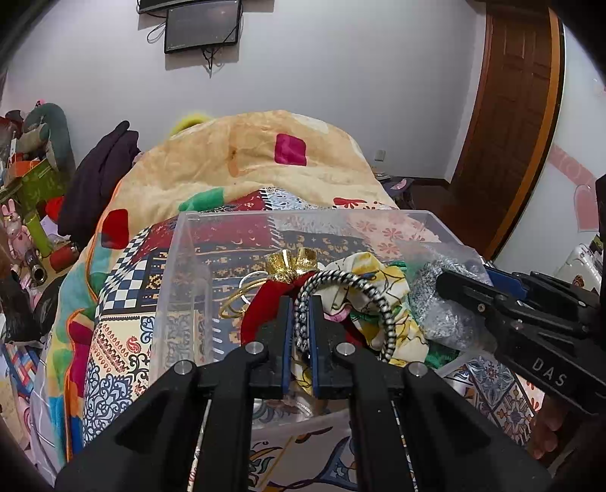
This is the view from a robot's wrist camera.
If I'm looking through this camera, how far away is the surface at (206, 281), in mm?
204 mm
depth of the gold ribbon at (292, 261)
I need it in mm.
150 mm
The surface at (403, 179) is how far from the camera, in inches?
51.6 in
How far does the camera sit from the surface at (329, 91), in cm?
119.7 cm
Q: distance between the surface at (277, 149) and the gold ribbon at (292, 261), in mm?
470 mm
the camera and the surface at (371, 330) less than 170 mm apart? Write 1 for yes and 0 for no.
1
